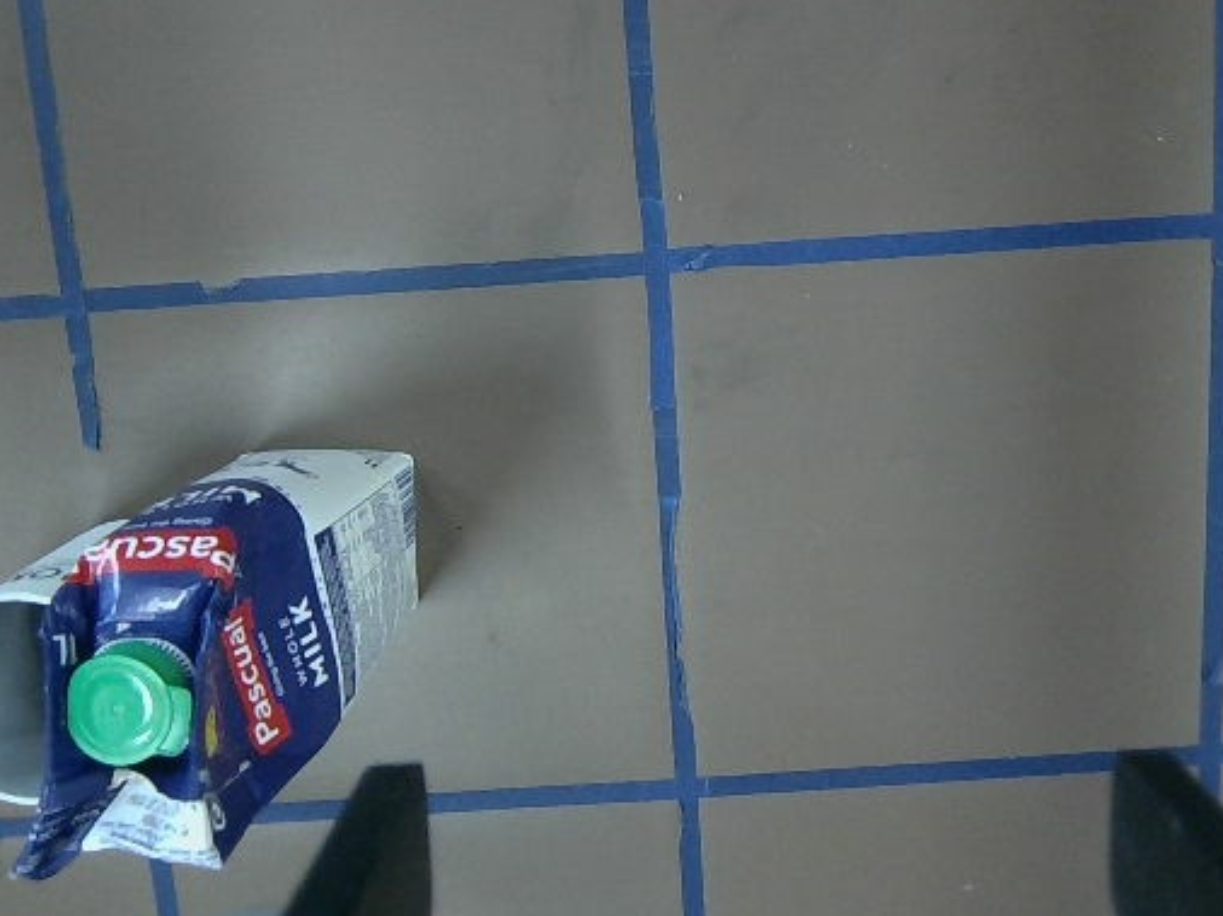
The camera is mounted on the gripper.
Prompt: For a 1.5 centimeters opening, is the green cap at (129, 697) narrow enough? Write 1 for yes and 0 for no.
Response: 0

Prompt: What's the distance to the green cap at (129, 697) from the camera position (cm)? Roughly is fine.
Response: 29 centimeters

